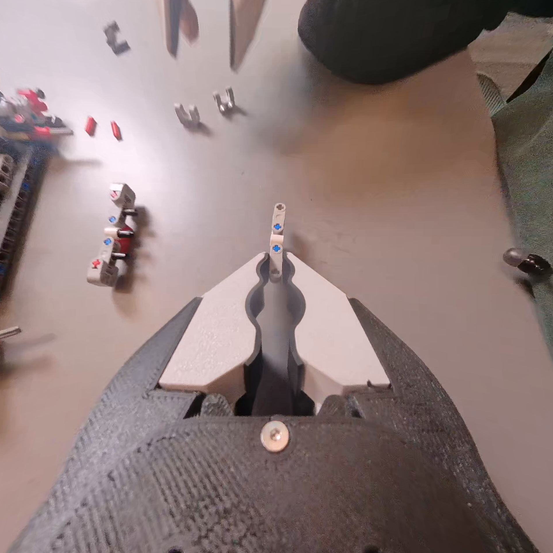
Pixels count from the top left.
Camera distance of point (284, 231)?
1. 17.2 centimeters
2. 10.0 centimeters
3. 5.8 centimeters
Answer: 1
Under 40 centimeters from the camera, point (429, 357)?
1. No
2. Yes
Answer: 2
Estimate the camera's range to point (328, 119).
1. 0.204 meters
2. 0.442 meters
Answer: 1
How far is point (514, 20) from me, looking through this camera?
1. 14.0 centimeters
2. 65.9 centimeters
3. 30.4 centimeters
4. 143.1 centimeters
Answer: 4
